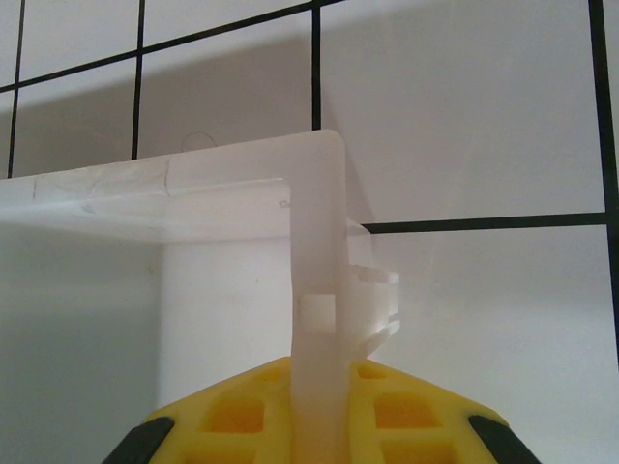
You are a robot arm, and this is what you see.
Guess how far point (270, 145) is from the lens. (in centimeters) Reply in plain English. Along the camera's viewing axis, point (270, 145) is 7.8 cm out.
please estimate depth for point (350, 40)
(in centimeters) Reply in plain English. The camera sees point (350, 40) at a depth of 15.8 cm.
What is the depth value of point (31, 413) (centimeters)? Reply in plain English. The photo places point (31, 413) at a depth of 12.2 cm.
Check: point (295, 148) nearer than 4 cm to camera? No
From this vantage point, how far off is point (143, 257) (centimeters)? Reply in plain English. The range from the camera to point (143, 257) is 16.5 cm.
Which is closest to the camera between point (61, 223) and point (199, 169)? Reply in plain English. Between point (61, 223) and point (199, 169), the lens is nearest to point (199, 169).
